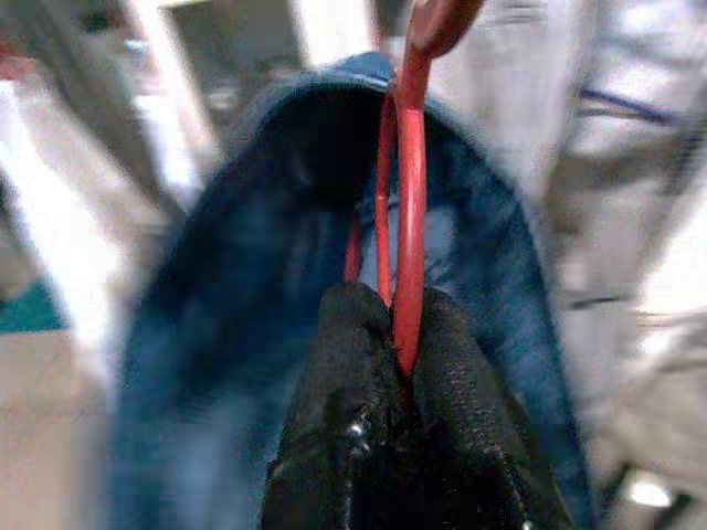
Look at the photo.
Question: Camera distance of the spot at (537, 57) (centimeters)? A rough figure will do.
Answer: 29

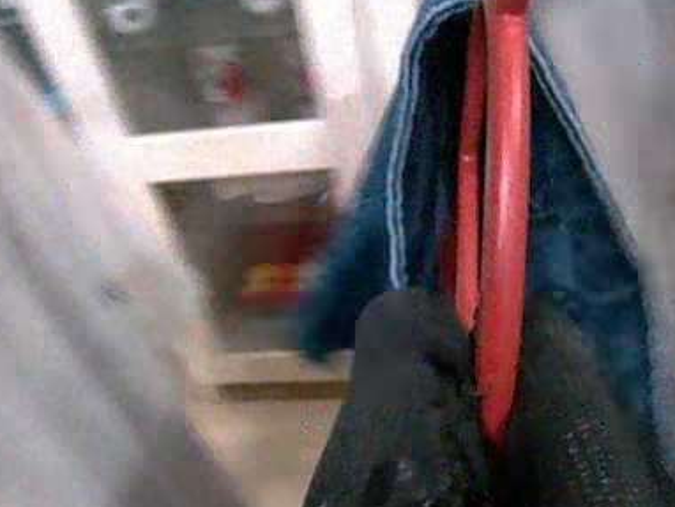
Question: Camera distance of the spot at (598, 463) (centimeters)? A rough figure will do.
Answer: 6

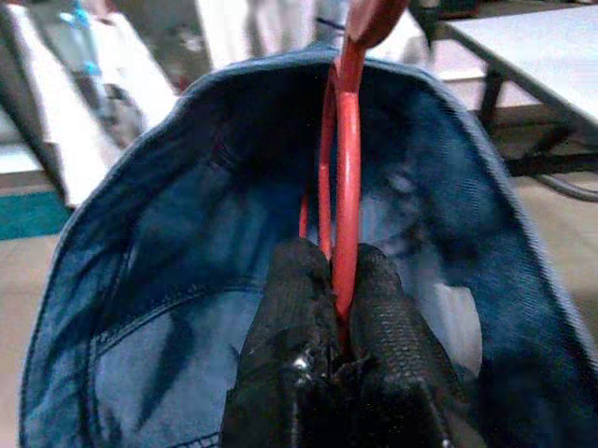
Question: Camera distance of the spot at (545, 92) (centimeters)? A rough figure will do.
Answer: 40

